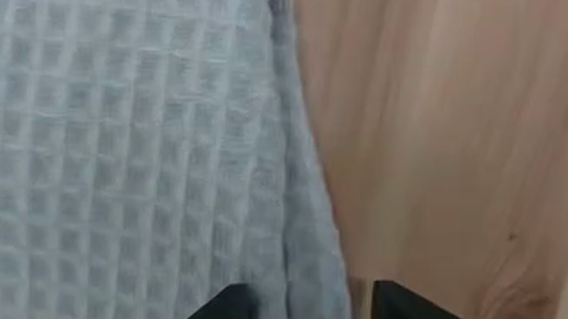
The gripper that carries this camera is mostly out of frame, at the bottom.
How deep is the towel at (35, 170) relative to the fingertips, in the gripper's pointing direction? Round it. Write numbers in words.
two centimetres
Lateral offset, tool tip to the towel? Round it. Write numbers in words.
six centimetres left
Which direction along the image's vertical axis must the gripper shift to point at the towel?
up
